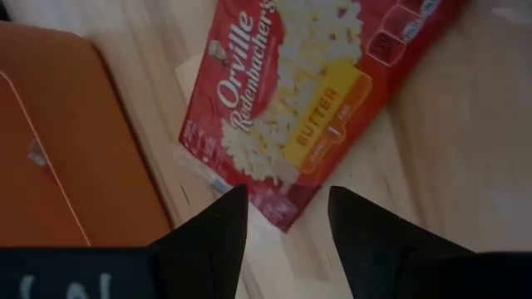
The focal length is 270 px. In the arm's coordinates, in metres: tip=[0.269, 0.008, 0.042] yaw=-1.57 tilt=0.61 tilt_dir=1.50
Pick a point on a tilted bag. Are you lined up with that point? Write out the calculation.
Tilted bag: at (290, 99)
Going straight down, the gripper lands at: (333, 167)
Gap right in the picture ≈ -0.024 m
Gap up in the picture ≈ 0.035 m
Picture right, in the arm's axes = (cos(yaw), sin(yaw)) = (cos(-1.57), sin(-1.57)) = (0.001, -1.000)
Picture up, in the arm's axes = (-sin(yaw), cos(yaw)) = (1.000, 0.001)
Move = gap right × picture right + gap up × picture up = -0.024 × (0.001, -1.000) + 0.035 × (1.000, 0.001) = (0.035, 0.024) m
Target = tip + move = (0.269, 0.008) + (0.035, 0.024) = (0.304, 0.032) m
Distance to move = √(0.035² + 0.024²) = 0.042 m
Lined up (within 0.02 m)? 0.042 ≥ 0.02, so no
